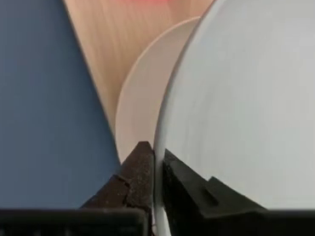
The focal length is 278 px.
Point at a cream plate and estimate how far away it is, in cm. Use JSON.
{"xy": [144, 95], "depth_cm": 27.1}
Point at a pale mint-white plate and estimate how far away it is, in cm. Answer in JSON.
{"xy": [293, 95], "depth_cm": 14.0}
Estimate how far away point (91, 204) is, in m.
0.062
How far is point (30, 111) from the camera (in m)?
0.283
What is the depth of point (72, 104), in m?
0.295
